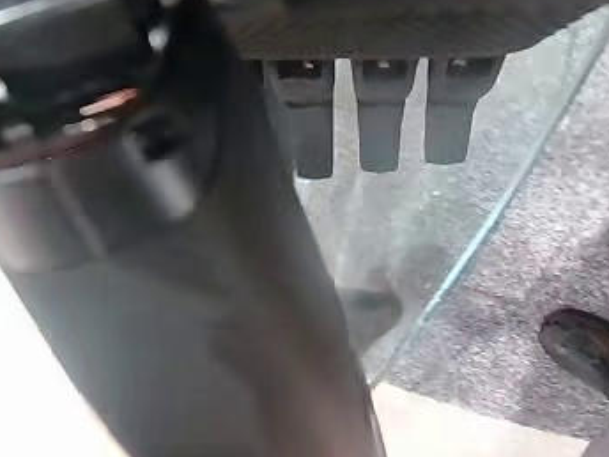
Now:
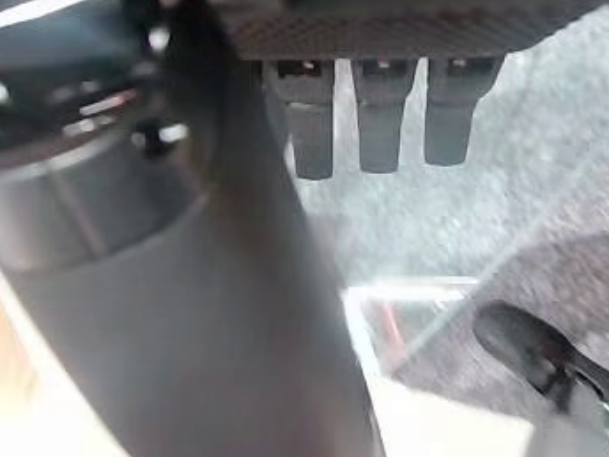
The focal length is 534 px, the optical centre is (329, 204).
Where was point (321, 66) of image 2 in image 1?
on the gripper
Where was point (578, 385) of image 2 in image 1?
out of view
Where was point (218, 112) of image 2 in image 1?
on the gripper
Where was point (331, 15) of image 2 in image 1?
on the gripper
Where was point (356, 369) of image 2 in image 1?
on the gripper
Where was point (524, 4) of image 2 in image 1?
on the gripper
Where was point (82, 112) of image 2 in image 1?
on the gripper
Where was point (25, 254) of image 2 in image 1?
on the gripper
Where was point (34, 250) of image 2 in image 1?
on the gripper
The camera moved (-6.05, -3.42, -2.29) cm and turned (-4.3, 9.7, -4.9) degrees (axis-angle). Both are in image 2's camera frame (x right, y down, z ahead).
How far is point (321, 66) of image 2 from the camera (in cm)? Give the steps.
Same point in image 1: it moves with the camera, so can't triangulate
Depth by eye ≈ 10.2 cm
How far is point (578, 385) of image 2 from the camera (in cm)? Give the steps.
Same point in image 1: out of view, so can't triangulate
Depth by eye ≈ 59.2 cm
